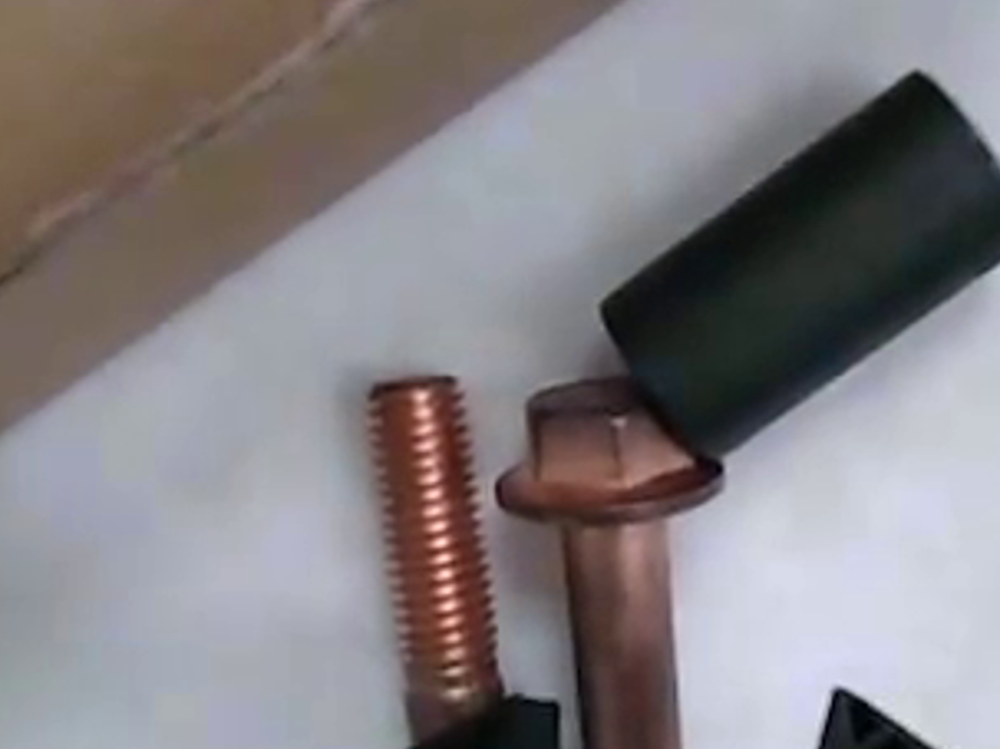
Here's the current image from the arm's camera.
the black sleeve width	0.018 m
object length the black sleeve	0.036 m
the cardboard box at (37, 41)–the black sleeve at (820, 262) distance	0.082 m
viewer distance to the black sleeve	0.128 m
